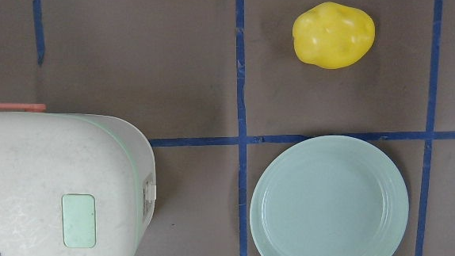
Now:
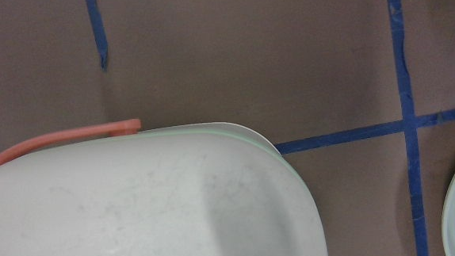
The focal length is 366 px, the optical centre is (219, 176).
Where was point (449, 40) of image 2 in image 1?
[272, 90]
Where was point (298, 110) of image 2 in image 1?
[171, 118]
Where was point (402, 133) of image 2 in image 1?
[237, 145]
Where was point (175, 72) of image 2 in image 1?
[90, 77]
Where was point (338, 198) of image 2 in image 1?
[192, 183]
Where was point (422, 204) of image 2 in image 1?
[246, 195]
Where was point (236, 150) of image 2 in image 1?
[86, 129]
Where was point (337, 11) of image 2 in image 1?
[204, 58]
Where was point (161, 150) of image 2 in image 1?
[46, 122]
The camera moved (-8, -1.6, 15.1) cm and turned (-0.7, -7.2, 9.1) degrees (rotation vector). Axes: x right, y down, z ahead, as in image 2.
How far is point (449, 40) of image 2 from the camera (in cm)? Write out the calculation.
In image 1: (272, 90)
Lens distortion: small
Corrected for the turn = (272, 90) rotated by (0.7, 7.2, -9.1) degrees = (305, 72)
Shift in x = 305 - 449 = -144 px
Pixels from centre = 305 - 219 = 86 px
Depth = (focal length * move right - pixels from centre * move ahead) / shift = (366 * (-8) - 86 * 15.1) / (-144) = (-2928 - 1298.6) / (-144) = -4226.6 / (-144) = 29.4 cm
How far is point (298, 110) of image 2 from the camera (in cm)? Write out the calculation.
In image 1: (171, 118)
Lens distortion: small
Corrected for the turn = (171, 118) rotated by (0.7, 7.2, -9.1) degrees = (208, 119)
Shift in x = 208 - 298 = -90 px
Pixels from centre = 208 - 219 = -11 px
Depth = (focal length * move right - pixels from centre * move ahead) / shift = (366 * (-8) - (-11) * 15.1) / (-90) = (-2928 - (-166.1)) / (-90) = -2761.9 / (-90) = 30.7 cm
